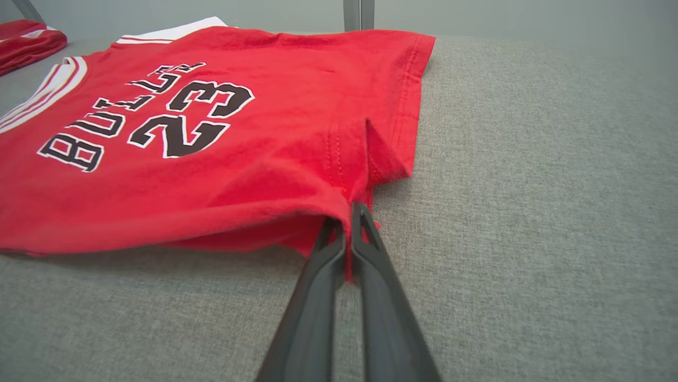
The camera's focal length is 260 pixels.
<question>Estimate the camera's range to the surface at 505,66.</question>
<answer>24.6 centimetres from the camera.</answer>
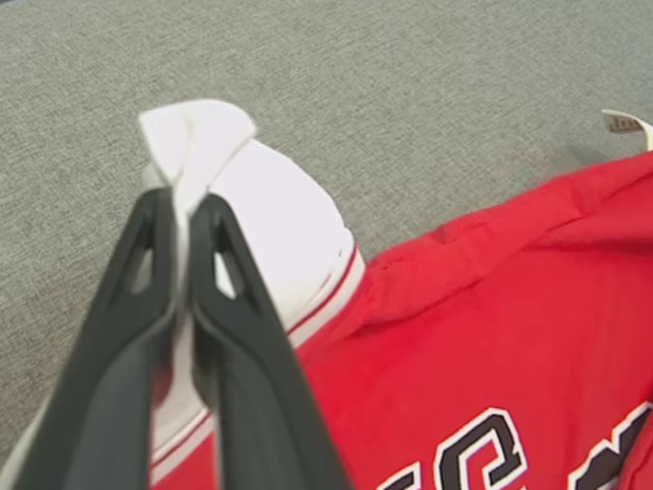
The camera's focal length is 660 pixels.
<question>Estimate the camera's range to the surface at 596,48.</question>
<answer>40.3 centimetres from the camera.</answer>
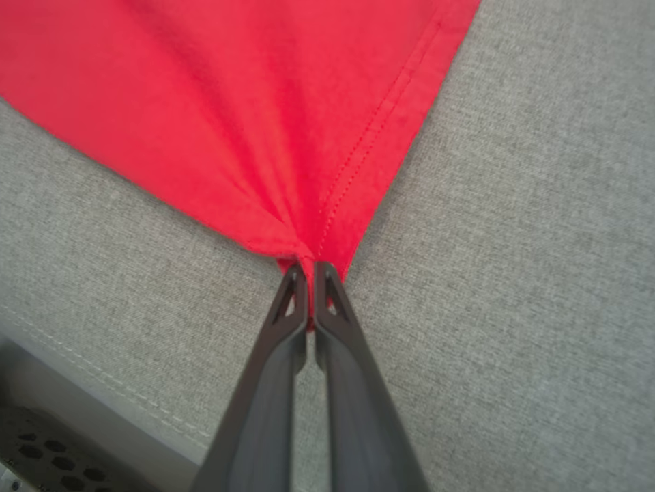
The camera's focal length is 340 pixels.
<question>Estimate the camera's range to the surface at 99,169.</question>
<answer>13.9 centimetres from the camera.</answer>
